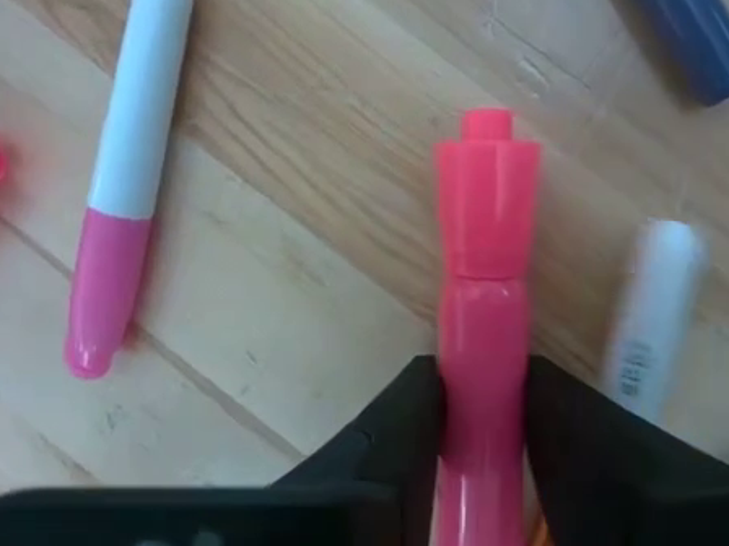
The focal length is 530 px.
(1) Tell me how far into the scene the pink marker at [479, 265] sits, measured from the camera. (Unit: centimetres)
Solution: Around 8.9cm.
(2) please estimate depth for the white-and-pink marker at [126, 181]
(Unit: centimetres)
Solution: Its depth is about 10.9cm.
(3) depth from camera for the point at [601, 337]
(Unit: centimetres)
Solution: Around 9.6cm.
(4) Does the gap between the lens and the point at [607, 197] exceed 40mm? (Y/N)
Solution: Y.
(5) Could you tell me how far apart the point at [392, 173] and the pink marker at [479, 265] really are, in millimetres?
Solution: My estimate is 26mm.
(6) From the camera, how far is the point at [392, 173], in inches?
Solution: Approximately 4.0in.
